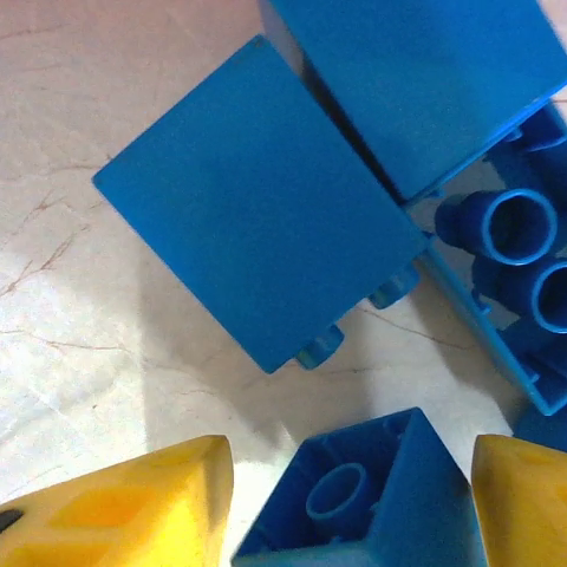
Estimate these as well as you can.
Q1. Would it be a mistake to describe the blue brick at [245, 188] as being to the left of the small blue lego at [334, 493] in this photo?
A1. no

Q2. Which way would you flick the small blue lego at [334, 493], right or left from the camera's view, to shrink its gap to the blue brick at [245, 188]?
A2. left

